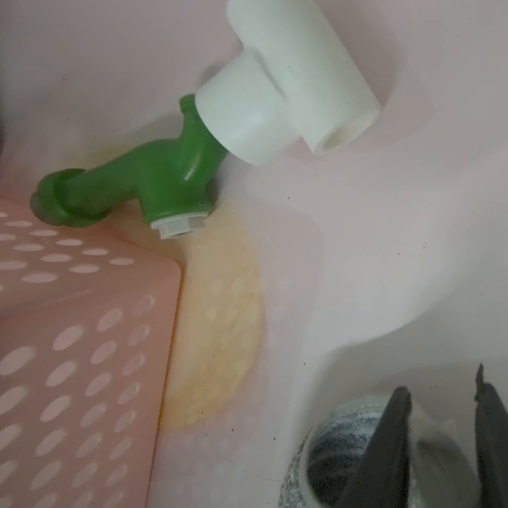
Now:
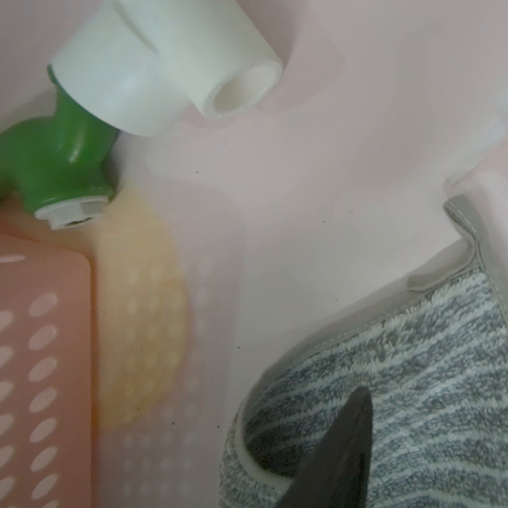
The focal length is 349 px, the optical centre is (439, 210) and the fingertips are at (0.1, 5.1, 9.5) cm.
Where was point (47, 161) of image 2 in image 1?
[167, 178]
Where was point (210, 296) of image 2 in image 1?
[283, 312]
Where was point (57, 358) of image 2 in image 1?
[145, 355]
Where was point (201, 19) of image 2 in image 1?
[326, 72]
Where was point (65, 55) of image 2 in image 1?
[207, 92]
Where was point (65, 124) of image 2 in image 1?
[187, 147]
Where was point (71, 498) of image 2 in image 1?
[132, 491]
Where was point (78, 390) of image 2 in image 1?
[154, 387]
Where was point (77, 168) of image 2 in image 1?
[189, 186]
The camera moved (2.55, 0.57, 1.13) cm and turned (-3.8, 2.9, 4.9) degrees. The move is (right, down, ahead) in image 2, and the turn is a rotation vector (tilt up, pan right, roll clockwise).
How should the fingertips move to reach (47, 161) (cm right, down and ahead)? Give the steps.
In image 1: (167, 178)
Lens distortion: small
Without the rotation = (167, 178) rotated by (3.8, -2.9, -4.9) degrees = (133, 178)
Disparity in x = 133 − 47 = 86 px
Pixels from centre = 133 − 439 = -306 px
Depth = (focal length × move right − pixels from centre × move ahead) ÷ disparity = (349 × 2.55 − (-306) × 1.13) ÷ 86 = (889.95 − (-345.78)) ÷ 86 = 1235.73 ÷ 86 = 14.4 cm
Right of the camera ≈ -16.3 cm
Down from the camera ≈ -1.9 cm
From the fingertips = (right, down, depth) − fingertips = (-16.3, -1.9, 14.4) − (0.1, 5.1, 9.5) = (-16.4, -7.0, 4.9) cm
Is that point where the fingertips would close? no
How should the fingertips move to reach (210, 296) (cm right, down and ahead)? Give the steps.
In image 1: (283, 312)
Lens distortion: small
Without the rotation = (283, 312) rotated by (3.8, -2.9, -4.9) degrees = (273, 303)
Disparity in x = 273 − 210 = 63 px
Pixels from centre = 273 − 439 = -166 px
Depth = (focal length × move right − pixels from centre × move ahead) ÷ disparity = (349 × 2.55 − (-166) × 1.13) ÷ 63 = (889.95 − (-187.58)) ÷ 63 = 1077.53 ÷ 63 = 17.1 cm
Right of the camera ≈ -11.3 cm
Down from the camera ≈ 3.9 cm
From the fingertips = (right, down, depth) − fingertips = (-11.3, 3.9, 17.1) − (0.1, 5.1, 9.5) = (-11.4, -1.2, 7.6) cm
Is that point where the fingertips would close? no
